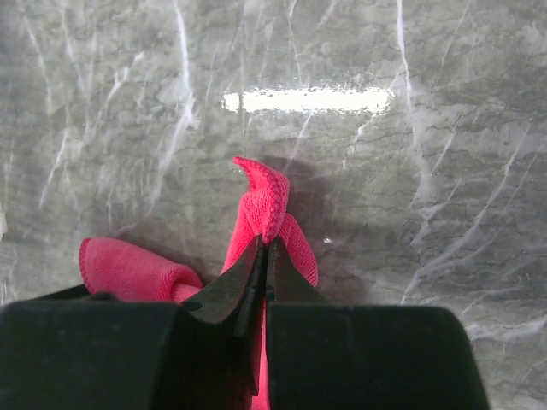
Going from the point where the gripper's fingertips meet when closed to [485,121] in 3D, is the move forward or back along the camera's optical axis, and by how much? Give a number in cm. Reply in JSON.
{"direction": "back", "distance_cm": 2.1}

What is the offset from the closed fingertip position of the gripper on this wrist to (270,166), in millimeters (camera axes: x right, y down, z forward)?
(0, -38, 23)

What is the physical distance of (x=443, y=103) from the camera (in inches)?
5.24

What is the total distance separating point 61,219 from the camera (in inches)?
10.26

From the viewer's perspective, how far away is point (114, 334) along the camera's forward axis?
3.2cm

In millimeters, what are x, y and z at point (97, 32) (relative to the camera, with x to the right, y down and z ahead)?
(-110, -103, 200)

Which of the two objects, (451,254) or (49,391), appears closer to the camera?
(49,391)

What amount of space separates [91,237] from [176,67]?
14.7 cm

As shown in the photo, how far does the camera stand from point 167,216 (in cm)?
21.1

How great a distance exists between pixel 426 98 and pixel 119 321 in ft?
0.452

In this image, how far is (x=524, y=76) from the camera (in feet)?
0.394

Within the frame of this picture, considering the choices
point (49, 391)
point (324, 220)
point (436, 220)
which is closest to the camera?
point (49, 391)

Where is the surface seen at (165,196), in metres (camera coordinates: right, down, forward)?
(-0.071, -0.005, 0.208)

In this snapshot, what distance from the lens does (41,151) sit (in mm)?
251

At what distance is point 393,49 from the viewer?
136 millimetres

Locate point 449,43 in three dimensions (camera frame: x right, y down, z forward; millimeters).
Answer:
(65, -61, 127)

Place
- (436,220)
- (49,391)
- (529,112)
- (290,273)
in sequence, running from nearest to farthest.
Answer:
(49,391), (290,273), (529,112), (436,220)

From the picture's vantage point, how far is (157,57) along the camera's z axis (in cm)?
18.6

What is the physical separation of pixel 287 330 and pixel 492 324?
151 millimetres

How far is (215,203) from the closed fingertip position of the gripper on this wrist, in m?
0.057

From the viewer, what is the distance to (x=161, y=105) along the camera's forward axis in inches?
7.58

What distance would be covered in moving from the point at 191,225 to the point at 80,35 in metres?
0.137

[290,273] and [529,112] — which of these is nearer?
[290,273]

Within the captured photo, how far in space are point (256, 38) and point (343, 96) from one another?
0.051 m

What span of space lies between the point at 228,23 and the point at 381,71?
3.10 inches

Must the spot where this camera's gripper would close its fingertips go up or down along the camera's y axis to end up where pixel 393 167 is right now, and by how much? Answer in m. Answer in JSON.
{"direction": "up", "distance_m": 0.034}

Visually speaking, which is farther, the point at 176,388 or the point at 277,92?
the point at 277,92
